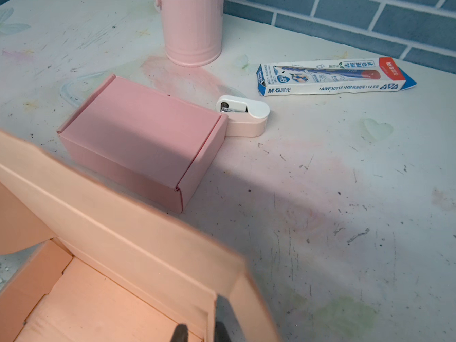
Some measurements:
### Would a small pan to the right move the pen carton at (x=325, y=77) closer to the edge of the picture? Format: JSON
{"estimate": "no"}

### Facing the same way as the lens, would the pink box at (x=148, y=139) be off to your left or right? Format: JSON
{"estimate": "left"}

